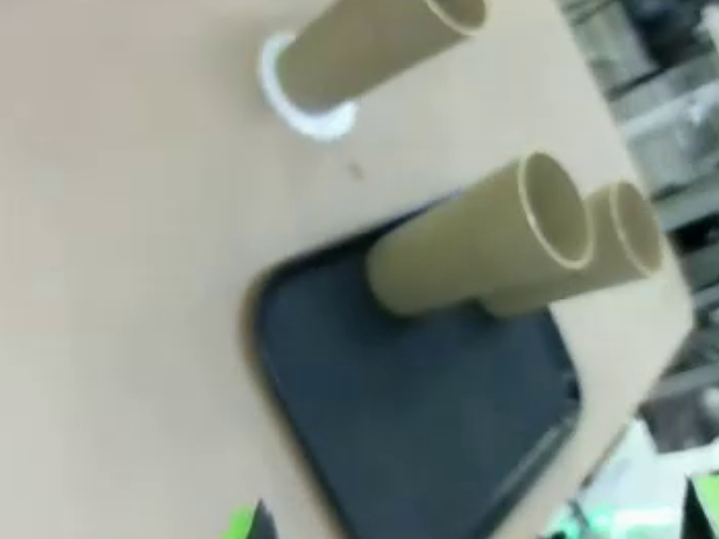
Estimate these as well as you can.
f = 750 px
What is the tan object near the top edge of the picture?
It looks like a tan cup standing on a white round base.
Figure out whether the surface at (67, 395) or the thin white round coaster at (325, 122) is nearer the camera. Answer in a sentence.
Measured from the camera, the closer of the thin white round coaster at (325, 122) and the surface at (67, 395) is the surface at (67, 395).
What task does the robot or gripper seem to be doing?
It seems to be arranging cups on a table, perhaps moving them between a tray and a coaster.
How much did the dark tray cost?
The photo can't show what the tray cost, so I can't tell.
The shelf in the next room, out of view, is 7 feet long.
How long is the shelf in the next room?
7 feet
